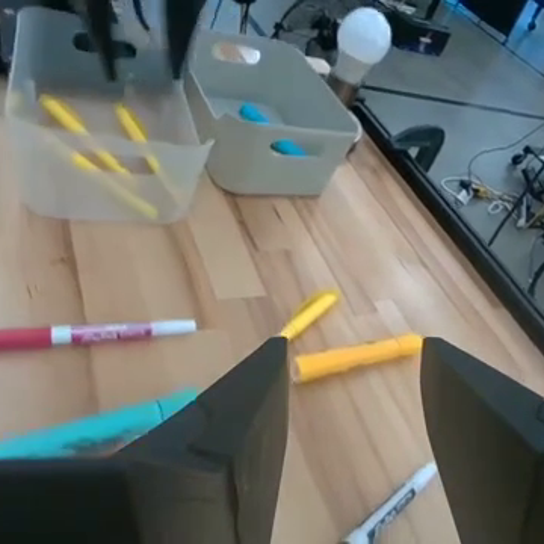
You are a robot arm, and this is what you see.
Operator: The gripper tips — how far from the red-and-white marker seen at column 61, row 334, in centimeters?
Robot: 25.0 cm
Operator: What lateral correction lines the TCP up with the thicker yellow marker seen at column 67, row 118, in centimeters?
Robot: Left 23.6 cm
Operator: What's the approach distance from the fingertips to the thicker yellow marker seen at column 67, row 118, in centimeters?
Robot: 37.1 cm
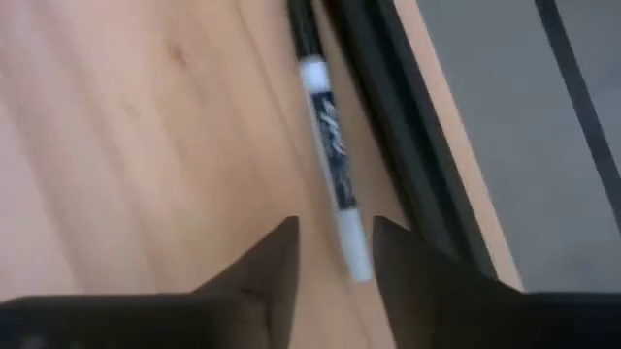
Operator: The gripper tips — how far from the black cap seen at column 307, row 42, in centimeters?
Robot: 7.2 cm
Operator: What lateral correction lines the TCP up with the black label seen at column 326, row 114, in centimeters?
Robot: Left 0.3 cm
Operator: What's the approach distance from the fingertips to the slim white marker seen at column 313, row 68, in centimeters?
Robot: 3.2 cm
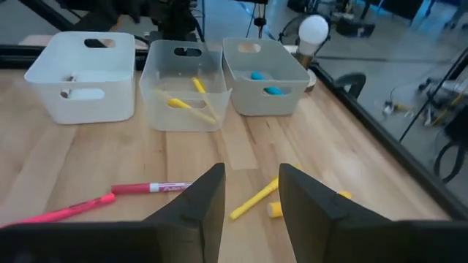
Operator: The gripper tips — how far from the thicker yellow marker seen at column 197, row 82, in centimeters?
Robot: 41.8 cm
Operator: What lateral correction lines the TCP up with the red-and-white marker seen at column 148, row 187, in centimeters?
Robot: Left 11.6 cm
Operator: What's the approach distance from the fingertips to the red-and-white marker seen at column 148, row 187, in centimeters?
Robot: 16.1 cm
